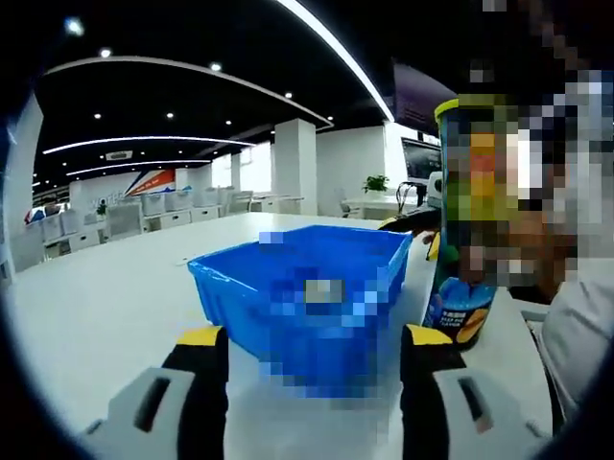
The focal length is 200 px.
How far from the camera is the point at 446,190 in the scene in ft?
0.411

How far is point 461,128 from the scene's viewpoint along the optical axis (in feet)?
0.333

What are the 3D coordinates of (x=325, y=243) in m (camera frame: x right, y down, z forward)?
(0.020, 0.019, 0.329)

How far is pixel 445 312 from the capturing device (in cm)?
13.1

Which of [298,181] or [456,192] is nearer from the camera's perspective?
[456,192]

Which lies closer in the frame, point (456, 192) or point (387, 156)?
point (456, 192)

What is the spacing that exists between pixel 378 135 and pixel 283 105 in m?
2.394

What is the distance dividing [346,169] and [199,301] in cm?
510.6

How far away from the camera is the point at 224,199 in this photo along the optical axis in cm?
257.6

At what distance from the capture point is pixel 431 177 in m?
0.309

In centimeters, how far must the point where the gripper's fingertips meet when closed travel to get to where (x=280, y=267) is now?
15.0

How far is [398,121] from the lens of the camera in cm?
73.7

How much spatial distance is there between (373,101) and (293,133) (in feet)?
6.660

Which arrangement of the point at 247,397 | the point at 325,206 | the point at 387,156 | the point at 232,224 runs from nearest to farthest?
the point at 247,397 → the point at 232,224 → the point at 387,156 → the point at 325,206

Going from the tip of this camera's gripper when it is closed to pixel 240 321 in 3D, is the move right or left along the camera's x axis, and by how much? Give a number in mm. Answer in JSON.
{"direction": "left", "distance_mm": 53}

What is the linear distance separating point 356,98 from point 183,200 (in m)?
3.734

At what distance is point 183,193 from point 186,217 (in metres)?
0.300

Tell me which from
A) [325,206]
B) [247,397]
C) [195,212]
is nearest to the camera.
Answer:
[247,397]

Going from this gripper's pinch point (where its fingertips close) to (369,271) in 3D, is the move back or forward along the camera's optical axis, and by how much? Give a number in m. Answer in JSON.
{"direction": "forward", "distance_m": 0.165}

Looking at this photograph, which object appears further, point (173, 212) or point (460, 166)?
point (173, 212)

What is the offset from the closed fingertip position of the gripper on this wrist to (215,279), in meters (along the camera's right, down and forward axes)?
(-0.070, -0.016, 0.011)

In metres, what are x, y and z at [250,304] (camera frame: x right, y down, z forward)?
(-0.037, 0.043, 0.111)

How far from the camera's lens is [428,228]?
1.052ft

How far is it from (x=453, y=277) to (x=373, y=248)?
0.161 meters

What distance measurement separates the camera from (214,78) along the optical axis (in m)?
2.277

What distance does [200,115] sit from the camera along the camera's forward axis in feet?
11.355

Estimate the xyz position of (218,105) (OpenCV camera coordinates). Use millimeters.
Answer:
(-2001, -2664, 3281)
